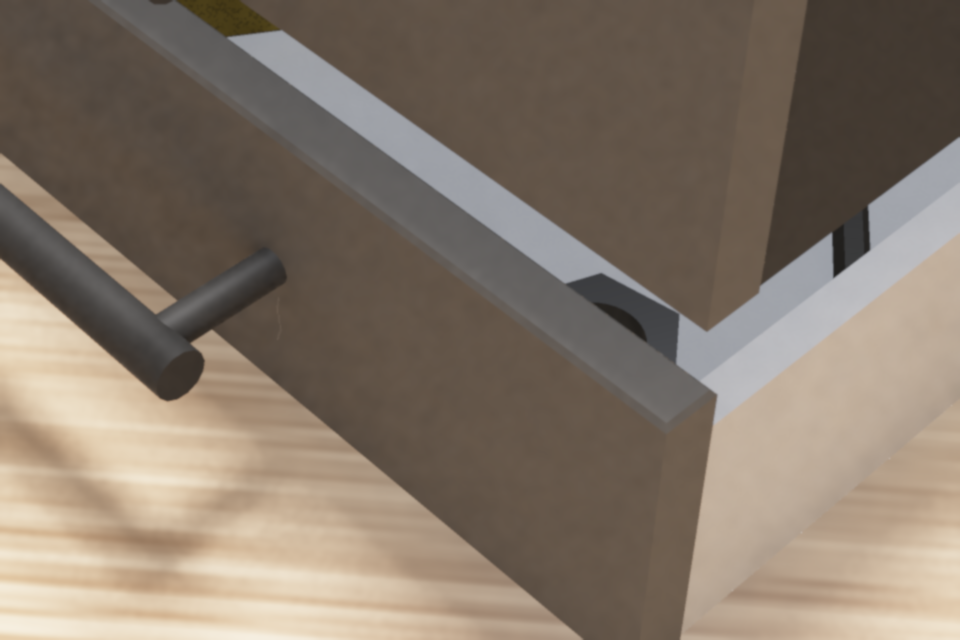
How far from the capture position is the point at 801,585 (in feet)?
1.353

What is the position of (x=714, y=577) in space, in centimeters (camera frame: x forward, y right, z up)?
(38.4, 4.2, -4.6)

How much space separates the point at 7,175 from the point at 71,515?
10.2 cm

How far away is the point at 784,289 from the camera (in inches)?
17.52

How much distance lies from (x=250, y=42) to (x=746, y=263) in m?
0.211

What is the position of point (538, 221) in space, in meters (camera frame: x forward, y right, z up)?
(0.458, 0.013, 0.021)

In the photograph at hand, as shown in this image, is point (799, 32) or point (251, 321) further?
point (251, 321)

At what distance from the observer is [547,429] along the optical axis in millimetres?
355

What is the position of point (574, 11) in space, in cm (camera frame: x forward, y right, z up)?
(30.3, 1.3, 4.4)

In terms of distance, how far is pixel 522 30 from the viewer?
0.315 metres

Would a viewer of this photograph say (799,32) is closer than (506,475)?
Yes

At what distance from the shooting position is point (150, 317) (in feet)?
1.258

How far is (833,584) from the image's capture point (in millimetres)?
413

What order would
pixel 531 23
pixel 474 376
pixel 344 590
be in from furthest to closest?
pixel 344 590 > pixel 474 376 > pixel 531 23

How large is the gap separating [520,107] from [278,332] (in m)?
0.104

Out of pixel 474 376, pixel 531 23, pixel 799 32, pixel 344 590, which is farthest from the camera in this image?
pixel 344 590

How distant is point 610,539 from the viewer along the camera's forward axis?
1.176 feet

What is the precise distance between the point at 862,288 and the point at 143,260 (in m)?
0.155

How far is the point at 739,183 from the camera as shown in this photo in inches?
11.82

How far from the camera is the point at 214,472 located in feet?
1.406

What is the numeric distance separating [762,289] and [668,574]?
0.100m

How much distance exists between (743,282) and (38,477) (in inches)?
6.74
